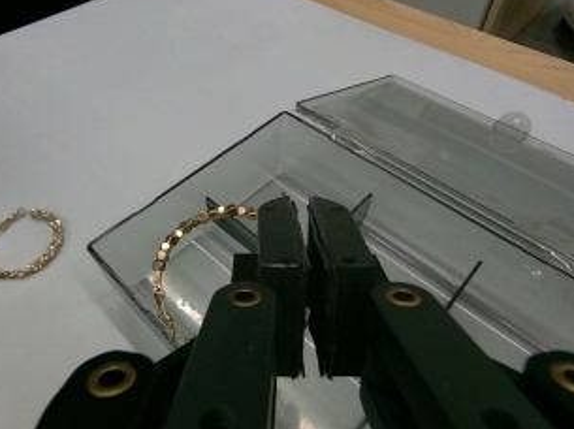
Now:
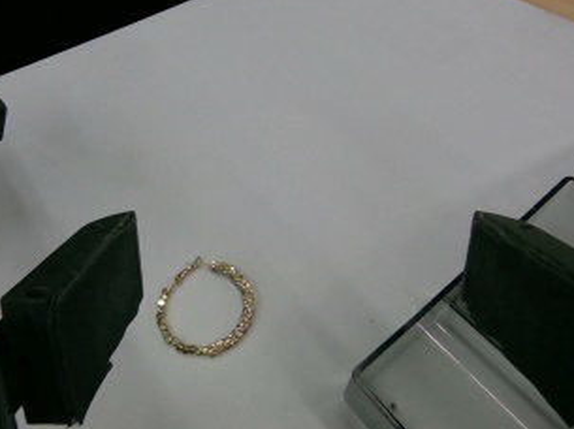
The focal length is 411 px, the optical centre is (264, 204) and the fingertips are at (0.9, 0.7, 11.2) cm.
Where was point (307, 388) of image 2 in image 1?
[96, 291]
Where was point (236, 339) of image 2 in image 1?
[43, 263]
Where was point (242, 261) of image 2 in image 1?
[60, 208]
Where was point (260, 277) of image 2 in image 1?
[72, 219]
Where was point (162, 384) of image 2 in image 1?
out of view
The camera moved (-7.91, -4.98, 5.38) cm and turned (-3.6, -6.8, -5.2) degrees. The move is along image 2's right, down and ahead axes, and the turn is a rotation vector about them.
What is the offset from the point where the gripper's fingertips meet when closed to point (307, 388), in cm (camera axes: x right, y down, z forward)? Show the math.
Match in image 1: (96, 291)
Lens distortion: small
Corrected for the turn = (96, 291) rotated by (3.6, 6.8, 5.2) degrees = (146, 249)
Disparity in x = 146 - 307 = -161 px
Pixels from centre = 146 - 264 = -118 px
Depth = (focal length * move right - pixels from centre * move ahead) / disparity = (411 * (-7.91) - (-118) * 5.38) / (-161) = (-3251.01 - (-634.84)) / (-161) = -2616.17 / (-161) = 16.2 cm
Right of the camera = (x - centre x) * depth / focal length = (307 - 264) * 16.2 / 411 = 1.7 cm
Down from the camera = (y - centre y) * depth / focal length = (388 - 204) * 16.2 / 411 = 7.3 cm
Offset = (right, down, depth) - fingertips = (1.7, 7.3, 16.2) - (0.9, 0.7, 11.2) = (0.8, 6.6, 5.0) cm
Would the fingertips close on that exact spot? no
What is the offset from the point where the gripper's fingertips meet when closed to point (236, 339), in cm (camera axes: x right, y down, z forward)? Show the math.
Match in image 1: (43, 263)
Lens distortion: small
Corrected for the turn = (43, 263) rotated by (3.6, 6.8, 5.2) degrees = (100, 217)
Disparity in x = 100 - 236 = -136 px
Pixels from centre = 100 - 264 = -164 px
Depth = (focal length * move right - pixels from centre * move ahead) / disparity = (411 * (-7.91) - (-164) * 5.38) / (-136) = (-3251.01 - (-882.32)) / (-136) = -2368.69 / (-136) = 17.4 cm
Right of the camera = (x - centre x) * depth / focal length = (236 - 264) * 17.4 / 411 = -1.2 cm
Down from the camera = (y - centre y) * depth / focal length = (339 - 204) * 17.4 / 411 = 5.7 cm
Offset = (right, down, depth) - fingertips = (-1.2, 5.7, 17.4) - (0.9, 0.7, 11.2) = (-2.1, 5.0, 6.2) cm
Would the fingertips close on that exact spot? no
